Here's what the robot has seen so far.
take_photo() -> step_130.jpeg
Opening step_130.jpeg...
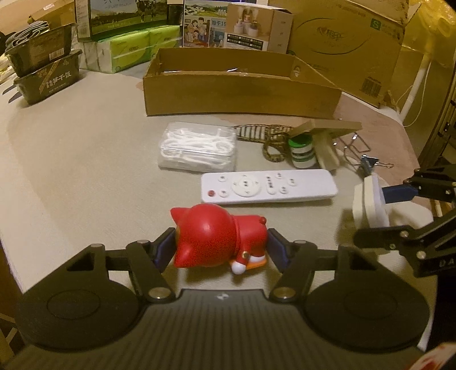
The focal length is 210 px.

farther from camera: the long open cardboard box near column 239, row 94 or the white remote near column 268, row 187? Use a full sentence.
Comparing the long open cardboard box near column 239, row 94 with the white remote near column 268, row 187, the object at greater depth is the long open cardboard box.
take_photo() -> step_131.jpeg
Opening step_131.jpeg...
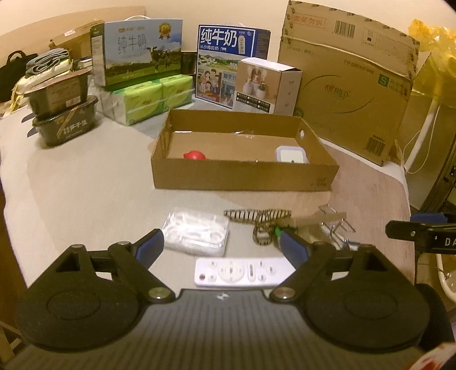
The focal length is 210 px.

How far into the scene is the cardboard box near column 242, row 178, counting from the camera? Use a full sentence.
Looking through the camera, the cardboard box near column 242, row 178 is about 35 cm away.
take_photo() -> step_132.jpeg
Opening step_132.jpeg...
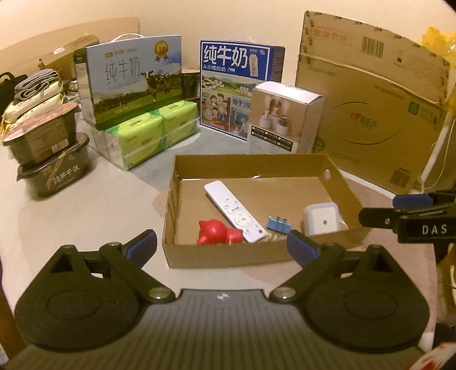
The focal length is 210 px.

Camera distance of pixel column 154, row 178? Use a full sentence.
The distance between the lens and pixel column 154, row 178 is 45 cm.
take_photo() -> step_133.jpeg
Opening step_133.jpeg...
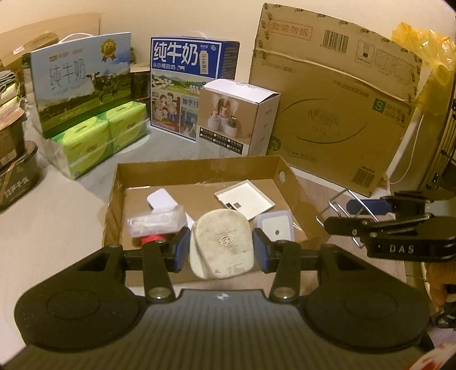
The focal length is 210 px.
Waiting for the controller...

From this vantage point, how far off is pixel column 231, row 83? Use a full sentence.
Seen from the camera, pixel column 231, row 83 lies at a depth of 42 cm.
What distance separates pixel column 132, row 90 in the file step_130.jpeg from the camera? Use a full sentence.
Along the camera's viewing axis, pixel column 132, row 90 in the file step_130.jpeg is 37 cm out.
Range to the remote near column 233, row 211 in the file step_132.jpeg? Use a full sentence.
The scene depth at the remote near column 233, row 211 in the file step_132.jpeg is 36 cm.
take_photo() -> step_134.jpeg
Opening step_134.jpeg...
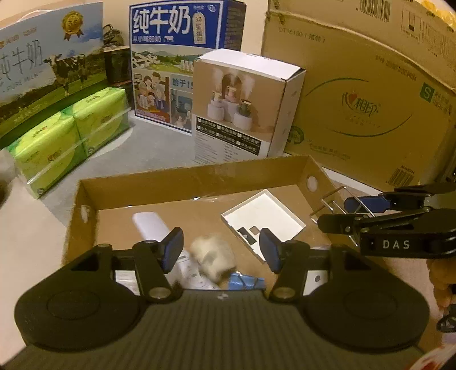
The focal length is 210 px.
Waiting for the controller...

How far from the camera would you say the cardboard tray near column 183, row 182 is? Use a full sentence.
The estimated depth of the cardboard tray near column 183, row 182 from the camera is 28 cm.
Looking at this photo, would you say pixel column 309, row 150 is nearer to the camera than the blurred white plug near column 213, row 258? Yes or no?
No
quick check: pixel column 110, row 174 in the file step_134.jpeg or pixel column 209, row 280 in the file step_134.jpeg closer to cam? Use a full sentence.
Of pixel column 110, row 174 in the file step_134.jpeg and pixel column 209, row 280 in the file step_134.jpeg, the lower depth value goes to pixel column 209, row 280 in the file step_134.jpeg.
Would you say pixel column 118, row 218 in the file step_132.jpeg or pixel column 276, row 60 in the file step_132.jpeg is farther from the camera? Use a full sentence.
Between pixel column 118, row 218 in the file step_132.jpeg and pixel column 276, row 60 in the file step_132.jpeg, the greater distance from the camera belongs to pixel column 276, row 60 in the file step_132.jpeg.
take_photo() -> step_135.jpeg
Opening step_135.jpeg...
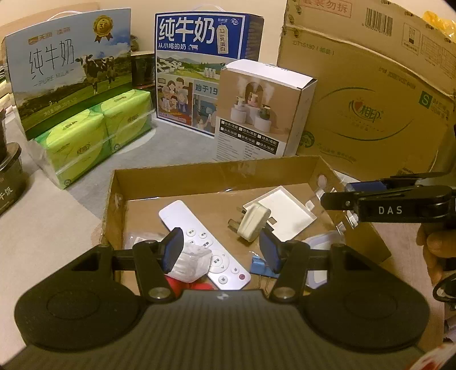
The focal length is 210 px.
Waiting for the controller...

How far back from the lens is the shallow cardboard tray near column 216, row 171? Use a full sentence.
The shallow cardboard tray near column 216, row 171 appears at a camera distance of 31 cm.
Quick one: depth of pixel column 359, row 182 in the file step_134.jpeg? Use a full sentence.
The estimated depth of pixel column 359, row 182 in the file step_134.jpeg from the camera is 38 cm.
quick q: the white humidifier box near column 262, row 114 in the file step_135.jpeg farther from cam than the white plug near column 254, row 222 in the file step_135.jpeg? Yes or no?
Yes
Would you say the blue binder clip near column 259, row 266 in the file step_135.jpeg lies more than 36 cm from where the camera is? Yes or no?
No
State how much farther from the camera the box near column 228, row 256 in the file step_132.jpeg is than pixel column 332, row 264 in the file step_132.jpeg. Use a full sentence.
The camera's distance to the box near column 228, row 256 in the file step_132.jpeg is greater than its distance to pixel column 332, row 264 in the file step_132.jpeg by 19 cm.
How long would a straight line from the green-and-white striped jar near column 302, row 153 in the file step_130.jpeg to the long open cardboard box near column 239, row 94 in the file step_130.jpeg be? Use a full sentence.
distance from the green-and-white striped jar near column 302, row 153 in the file step_130.jpeg to the long open cardboard box near column 239, row 94 in the file step_130.jpeg is roughly 13 cm
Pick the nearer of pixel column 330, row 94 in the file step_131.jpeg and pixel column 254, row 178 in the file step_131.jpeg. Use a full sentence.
Of pixel column 254, row 178 in the file step_131.jpeg and pixel column 330, row 94 in the file step_131.jpeg, the one nearer the lens is pixel column 254, row 178 in the file step_131.jpeg.
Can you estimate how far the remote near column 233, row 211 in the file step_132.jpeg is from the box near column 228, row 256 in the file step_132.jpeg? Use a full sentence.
The vector from the box near column 228, row 256 in the file step_132.jpeg to the remote near column 233, row 211 in the file step_132.jpeg has a length of 10 cm.
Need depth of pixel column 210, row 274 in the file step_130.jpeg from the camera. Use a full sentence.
The distance between the lens and pixel column 210, row 274 in the file step_130.jpeg is 16 cm.
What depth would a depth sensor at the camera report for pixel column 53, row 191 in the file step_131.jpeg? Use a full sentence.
From where the picture was taken, pixel column 53, row 191 in the file step_131.jpeg is about 31 cm away.
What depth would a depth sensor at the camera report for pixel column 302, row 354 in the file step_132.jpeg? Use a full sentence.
Along the camera's viewing axis, pixel column 302, row 354 in the file step_132.jpeg is 3 cm out.
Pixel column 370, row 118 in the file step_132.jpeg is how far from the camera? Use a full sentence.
The z-distance from the camera to pixel column 370, row 118 in the file step_132.jpeg is 40 cm.
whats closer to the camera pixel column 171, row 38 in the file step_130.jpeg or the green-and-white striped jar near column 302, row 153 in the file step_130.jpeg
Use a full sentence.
For pixel column 171, row 38 in the file step_130.jpeg versus the green-and-white striped jar near column 302, row 153 in the file step_130.jpeg, closer to the camera is the green-and-white striped jar near column 302, row 153 in the file step_130.jpeg.
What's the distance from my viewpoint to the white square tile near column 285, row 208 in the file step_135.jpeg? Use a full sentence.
Looking through the camera, the white square tile near column 285, row 208 in the file step_135.jpeg is about 32 cm away.
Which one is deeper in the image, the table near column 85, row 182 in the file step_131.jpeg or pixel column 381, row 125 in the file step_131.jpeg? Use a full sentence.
Between the table near column 85, row 182 in the file step_131.jpeg and pixel column 381, row 125 in the file step_131.jpeg, the one that lies farther from the camera is pixel column 381, row 125 in the file step_131.jpeg.
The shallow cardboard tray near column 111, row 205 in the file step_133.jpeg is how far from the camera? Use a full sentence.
The z-distance from the camera to the shallow cardboard tray near column 111, row 205 in the file step_133.jpeg is 28 cm.
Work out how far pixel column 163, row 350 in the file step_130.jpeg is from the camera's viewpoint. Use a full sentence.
In camera coordinates, pixel column 163, row 350 in the file step_130.jpeg has a depth of 4 cm.
